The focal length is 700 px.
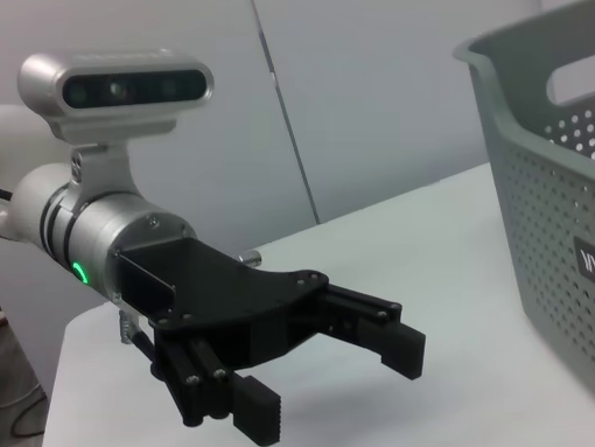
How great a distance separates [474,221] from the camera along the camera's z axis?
2.170ft

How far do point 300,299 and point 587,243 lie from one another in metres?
0.139

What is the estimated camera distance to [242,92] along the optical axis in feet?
2.600

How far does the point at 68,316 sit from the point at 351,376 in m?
0.516

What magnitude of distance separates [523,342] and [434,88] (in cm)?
41.6

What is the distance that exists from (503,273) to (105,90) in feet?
1.143

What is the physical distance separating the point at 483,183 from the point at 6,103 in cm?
51.8

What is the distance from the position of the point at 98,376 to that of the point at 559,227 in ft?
1.352

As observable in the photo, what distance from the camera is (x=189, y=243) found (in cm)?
37.9

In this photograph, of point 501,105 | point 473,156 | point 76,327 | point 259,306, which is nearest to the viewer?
point 259,306

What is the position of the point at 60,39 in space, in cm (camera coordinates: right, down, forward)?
(-24.9, -19.3, 75.5)

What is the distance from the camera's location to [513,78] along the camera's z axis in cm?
46.4

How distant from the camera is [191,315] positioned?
1.003ft

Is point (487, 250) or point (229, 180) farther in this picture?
point (229, 180)

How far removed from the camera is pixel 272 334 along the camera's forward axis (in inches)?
12.50

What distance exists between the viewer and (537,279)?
16.75 inches

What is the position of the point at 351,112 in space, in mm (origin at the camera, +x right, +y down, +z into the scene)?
(62, -127, 816)

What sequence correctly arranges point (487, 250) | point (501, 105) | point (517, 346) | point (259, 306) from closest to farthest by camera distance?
point (259, 306)
point (501, 105)
point (517, 346)
point (487, 250)

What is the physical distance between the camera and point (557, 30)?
0.464 metres

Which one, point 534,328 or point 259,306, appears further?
point 534,328

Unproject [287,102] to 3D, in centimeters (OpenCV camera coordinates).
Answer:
(-1.1, -13.7, 80.3)

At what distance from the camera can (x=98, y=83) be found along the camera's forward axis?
345mm

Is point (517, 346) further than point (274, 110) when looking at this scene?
No
